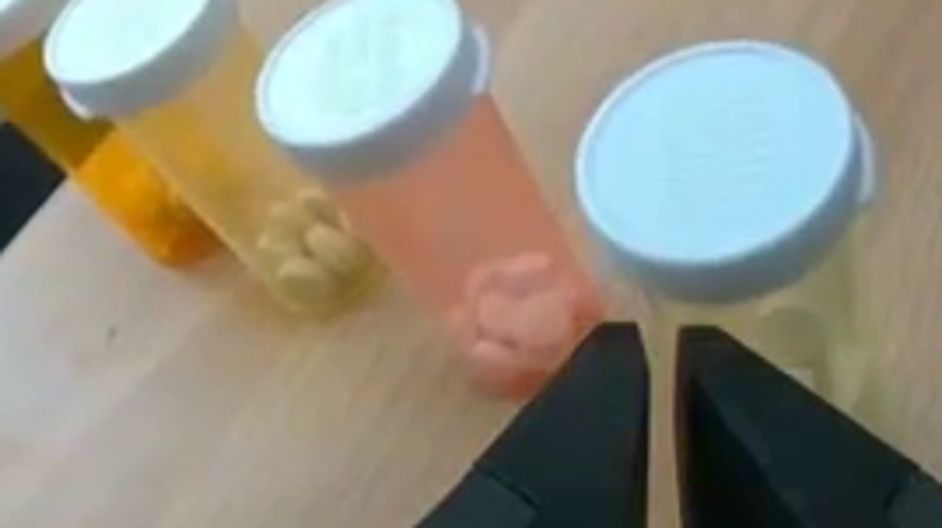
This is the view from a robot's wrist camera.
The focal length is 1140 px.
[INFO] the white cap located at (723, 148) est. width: 2.6 centimeters
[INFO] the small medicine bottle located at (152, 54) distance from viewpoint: 14.6 centimeters
